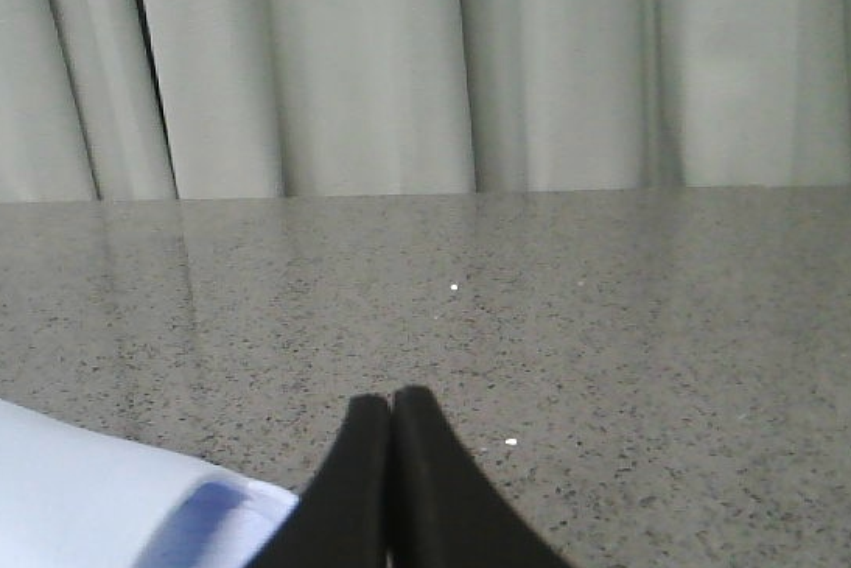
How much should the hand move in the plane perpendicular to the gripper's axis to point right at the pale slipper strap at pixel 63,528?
Left by 0.085 m and down by 0.068 m
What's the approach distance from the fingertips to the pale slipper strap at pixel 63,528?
~0.062 m
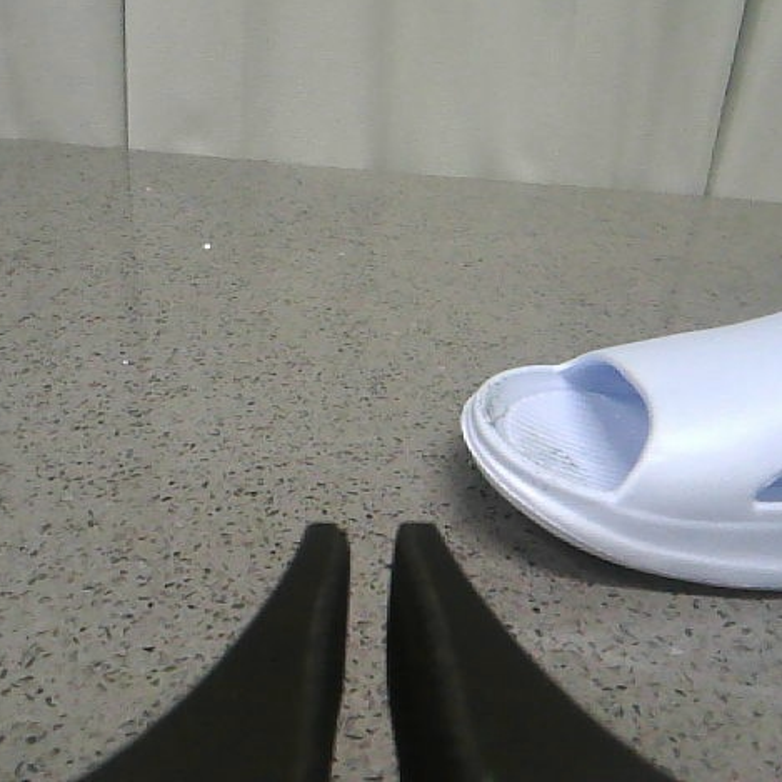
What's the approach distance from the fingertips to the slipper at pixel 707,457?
~0.100 m
